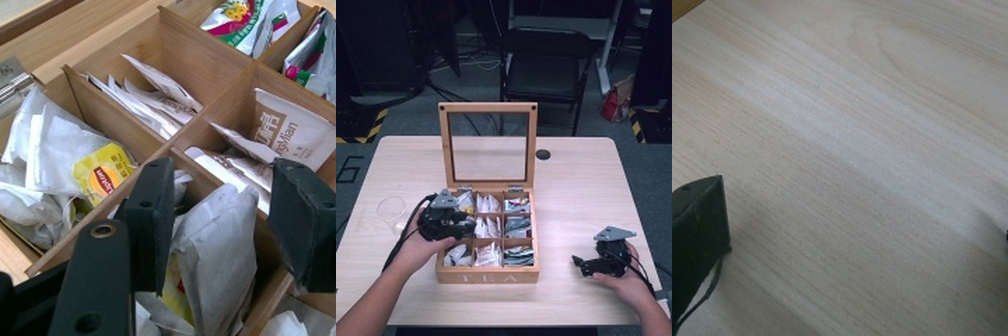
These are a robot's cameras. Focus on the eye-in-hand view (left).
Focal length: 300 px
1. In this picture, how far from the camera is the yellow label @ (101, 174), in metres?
Roughly 0.143 m.
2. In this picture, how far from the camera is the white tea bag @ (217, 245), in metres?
Roughly 0.093 m.
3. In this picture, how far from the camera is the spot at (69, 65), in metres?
Roughly 0.161 m.
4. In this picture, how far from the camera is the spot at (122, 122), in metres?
Roughly 0.150 m.
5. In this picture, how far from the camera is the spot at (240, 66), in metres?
Roughly 0.166 m.
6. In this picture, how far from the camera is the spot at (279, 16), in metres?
Roughly 0.188 m.
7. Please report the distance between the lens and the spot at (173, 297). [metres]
The camera is 0.107 m from the spot at (173, 297).
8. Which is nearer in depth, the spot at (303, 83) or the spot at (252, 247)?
The spot at (252, 247) is nearer the lens.
